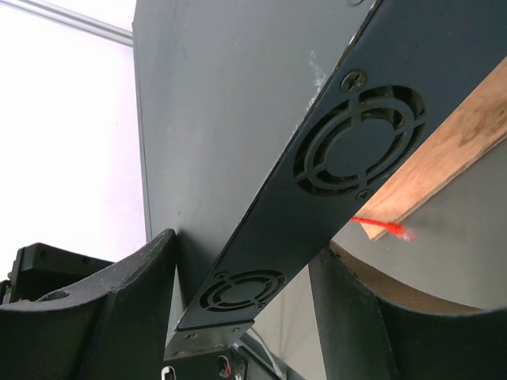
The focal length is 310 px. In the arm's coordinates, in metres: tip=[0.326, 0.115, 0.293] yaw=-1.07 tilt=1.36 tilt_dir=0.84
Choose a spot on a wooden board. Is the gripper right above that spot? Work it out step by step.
Wooden board: at (474, 128)
Where the gripper would land: (494, 261)
Gap right in the image ≈ 0.015 m, after correcting for the viewing angle (in raw pixels, the point is left of the landing spot)
Gap up in the image ≈ 0.131 m
Image right, in the arm's axes = (cos(yaw), sin(yaw)) = (cos(-1.07), sin(-1.07)) = (0.480, -0.877)
Image up, in the arm's axes = (-sin(yaw), cos(yaw)) = (0.877, 0.480)
Move = gap right × image right + gap up × image up = 0.015 × (0.480, -0.877) + 0.131 × (0.877, 0.480) = (0.122, 0.050) m
Target = tip + move = (0.326, 0.115) + (0.122, 0.050) = (0.448, 0.165) m
Length of the move = √(0.122² + 0.050²) = 0.132 m
Lined up (within 0.02 m)? 0.132 ≥ 0.02, so no
